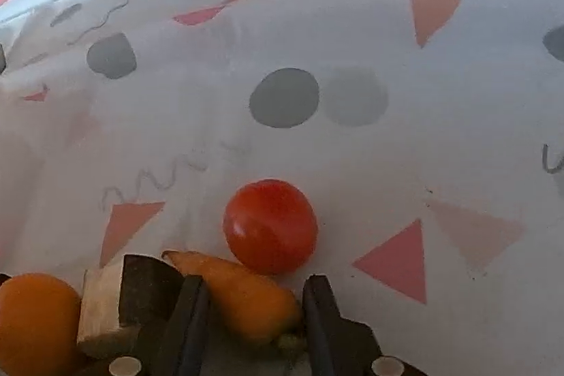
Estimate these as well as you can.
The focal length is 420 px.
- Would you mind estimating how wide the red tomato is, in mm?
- 28 mm
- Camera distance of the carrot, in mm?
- 111 mm
